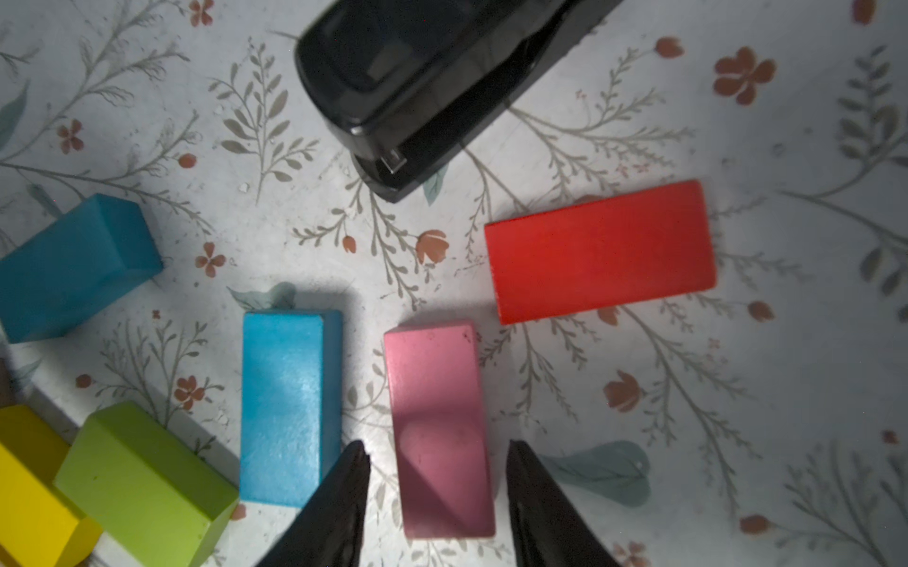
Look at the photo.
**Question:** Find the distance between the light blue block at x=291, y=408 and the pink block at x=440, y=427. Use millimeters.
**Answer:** 50 mm

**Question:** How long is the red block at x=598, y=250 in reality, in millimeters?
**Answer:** 60 mm

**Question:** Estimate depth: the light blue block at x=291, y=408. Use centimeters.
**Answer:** 10.4 cm

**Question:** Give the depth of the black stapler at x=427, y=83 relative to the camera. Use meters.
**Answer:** 0.070 m

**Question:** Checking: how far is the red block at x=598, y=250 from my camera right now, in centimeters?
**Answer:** 9.1 cm

